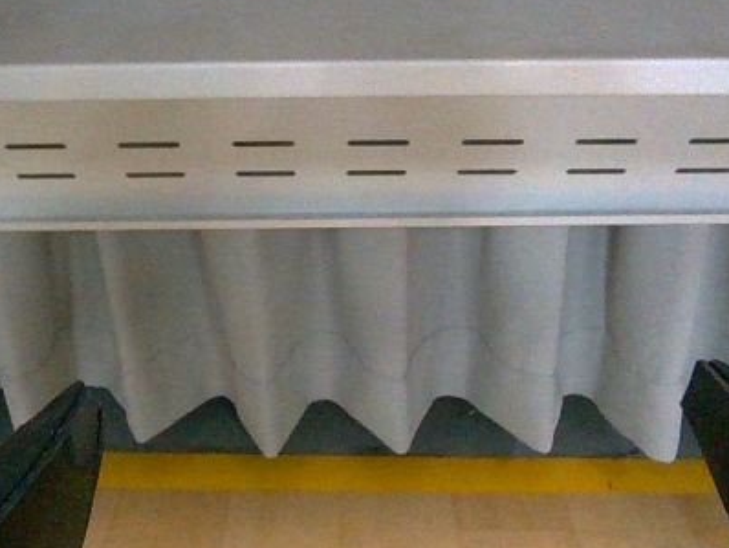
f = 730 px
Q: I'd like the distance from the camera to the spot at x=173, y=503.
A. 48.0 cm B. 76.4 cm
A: B
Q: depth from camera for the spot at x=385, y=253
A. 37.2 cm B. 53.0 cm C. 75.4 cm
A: C
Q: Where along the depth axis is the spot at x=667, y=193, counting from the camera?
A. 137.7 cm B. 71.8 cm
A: B
